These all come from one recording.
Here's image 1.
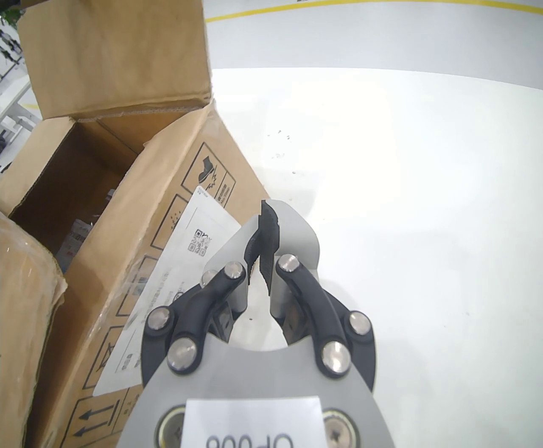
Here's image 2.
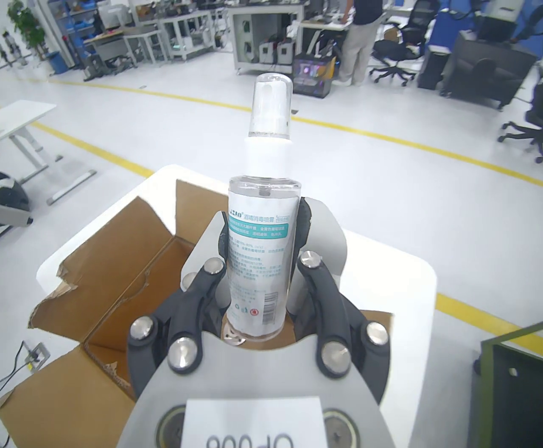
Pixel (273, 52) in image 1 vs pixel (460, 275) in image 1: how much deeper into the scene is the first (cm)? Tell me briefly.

129.0 cm.

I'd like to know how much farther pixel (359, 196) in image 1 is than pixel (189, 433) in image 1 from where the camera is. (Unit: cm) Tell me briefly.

Something like 19.6 cm.

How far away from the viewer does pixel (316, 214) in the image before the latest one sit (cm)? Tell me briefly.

Close to 24.7 cm.

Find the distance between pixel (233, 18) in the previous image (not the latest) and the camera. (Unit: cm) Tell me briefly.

That's 192.1 cm.

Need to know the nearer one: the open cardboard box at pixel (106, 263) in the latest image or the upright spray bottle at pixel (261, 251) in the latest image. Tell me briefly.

The upright spray bottle.

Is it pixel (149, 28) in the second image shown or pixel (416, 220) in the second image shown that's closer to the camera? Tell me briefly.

Pixel (416, 220) in the second image shown, by the look of it.

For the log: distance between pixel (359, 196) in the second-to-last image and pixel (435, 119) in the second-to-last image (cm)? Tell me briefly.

About 14.4 cm, straight-line.

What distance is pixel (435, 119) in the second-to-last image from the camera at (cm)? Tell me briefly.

Around 24.0 cm.

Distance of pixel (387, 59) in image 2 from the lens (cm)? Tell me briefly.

I'd estimate 285.2 cm.

